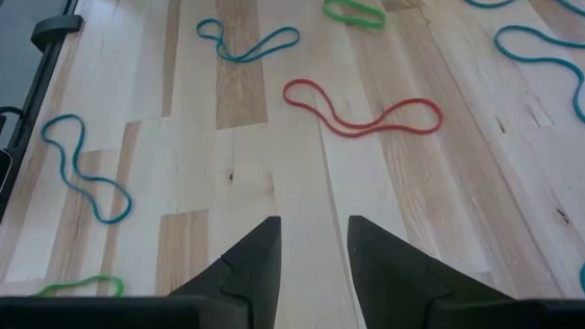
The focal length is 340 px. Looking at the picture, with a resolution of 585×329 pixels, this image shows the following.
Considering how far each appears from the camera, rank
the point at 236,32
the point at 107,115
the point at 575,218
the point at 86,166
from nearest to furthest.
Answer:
the point at 575,218 < the point at 86,166 < the point at 107,115 < the point at 236,32

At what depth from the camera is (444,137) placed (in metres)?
0.27

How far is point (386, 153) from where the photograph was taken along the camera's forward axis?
0.27m

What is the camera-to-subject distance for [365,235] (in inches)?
3.54

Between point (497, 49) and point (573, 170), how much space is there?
12.6cm

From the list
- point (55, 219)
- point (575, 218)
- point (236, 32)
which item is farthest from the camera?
point (236, 32)

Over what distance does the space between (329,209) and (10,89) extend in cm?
37.2

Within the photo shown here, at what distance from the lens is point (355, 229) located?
9.9 cm

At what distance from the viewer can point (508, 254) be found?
0.22 meters

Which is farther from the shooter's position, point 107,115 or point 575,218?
point 107,115

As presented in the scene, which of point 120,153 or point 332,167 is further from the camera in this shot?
point 120,153

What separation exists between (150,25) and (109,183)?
0.21 m

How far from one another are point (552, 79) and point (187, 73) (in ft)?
1.06

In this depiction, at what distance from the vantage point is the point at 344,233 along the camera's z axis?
23.8 cm

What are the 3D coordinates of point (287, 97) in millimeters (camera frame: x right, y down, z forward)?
(-5, -60, 307)

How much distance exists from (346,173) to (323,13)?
0.638 feet

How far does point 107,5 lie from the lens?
0.42m

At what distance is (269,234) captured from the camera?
89 millimetres

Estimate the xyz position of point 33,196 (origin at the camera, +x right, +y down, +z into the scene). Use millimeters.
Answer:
(-224, 27, 284)

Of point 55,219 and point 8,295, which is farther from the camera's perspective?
point 55,219

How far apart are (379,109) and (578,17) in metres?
0.21

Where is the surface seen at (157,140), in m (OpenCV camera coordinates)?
(-0.121, -0.022, 0.300)

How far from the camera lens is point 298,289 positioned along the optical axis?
0.728ft
